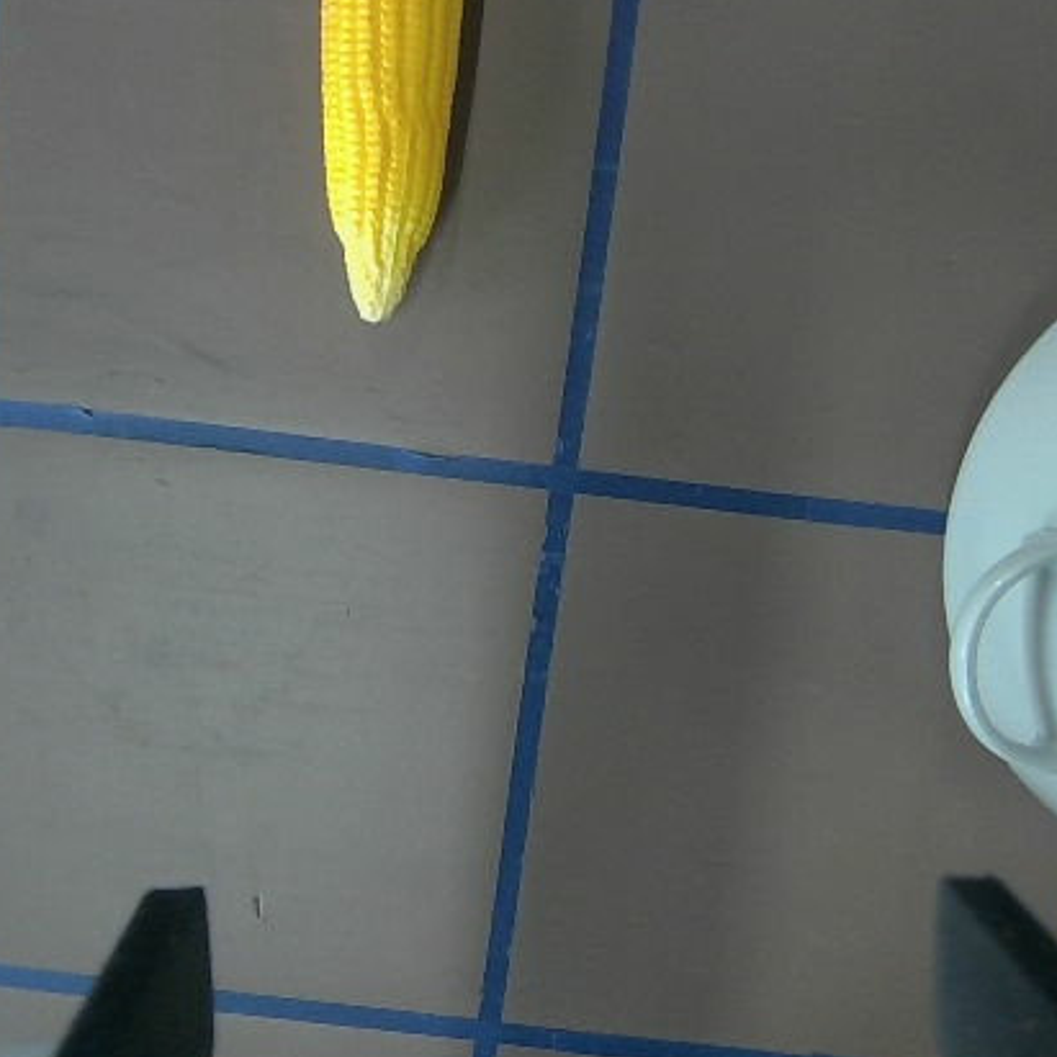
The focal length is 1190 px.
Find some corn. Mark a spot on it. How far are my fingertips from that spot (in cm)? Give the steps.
Where the fingertips would meet: pixel (561, 909), depth ~ 16.0 cm
Corn: pixel (392, 45), depth ~ 40.7 cm
Ahead = object depth - fingertip depth = 40.7 - 16.0 = 24.7 cm
Right of the fingertips ~ -4.0 cm
Down from the fingertips ~ -20.6 cm
Total distance = sqrt(ahead**2 + right**2 + down**2) = sqrt(24.7**2 + (-4.0)**2 + (-20.6)**2) = 32.4 cm
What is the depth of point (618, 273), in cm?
46.0
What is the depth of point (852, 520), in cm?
47.1
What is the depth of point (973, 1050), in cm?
13.5
